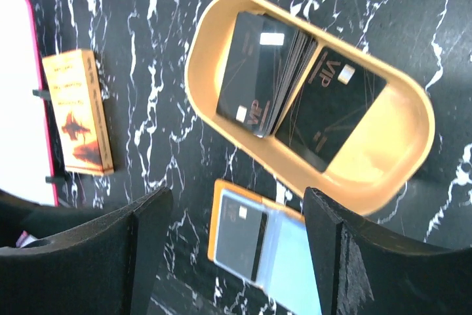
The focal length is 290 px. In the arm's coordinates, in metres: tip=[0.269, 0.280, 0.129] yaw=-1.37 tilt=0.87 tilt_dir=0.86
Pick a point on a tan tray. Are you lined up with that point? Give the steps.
Tan tray: pixel (380, 157)
Going straight down, the gripper lands at: (316, 158)
Error right in the image ≈ 0.048 m
Error up in the image ≈ 0.007 m
Image right, in the arm's axes = (cos(yaw), sin(yaw)) = (cos(-1.37), sin(-1.37)) = (0.199, -0.980)
Image up, in the arm's axes = (-sin(yaw), cos(yaw)) = (0.980, 0.199)
Move = error right × image right + error up × image up = 0.048 × (0.199, -0.980) + 0.007 × (0.980, 0.199) = (0.016, -0.046) m
New position = tip + move = (0.269, 0.280) + (0.016, -0.046) = (0.285, 0.234) m
Distance to move = √(0.016² + (-0.046)²) = 0.049 m
Lined up (within 0.02 m)? 0.049 ≥ 0.02, so no
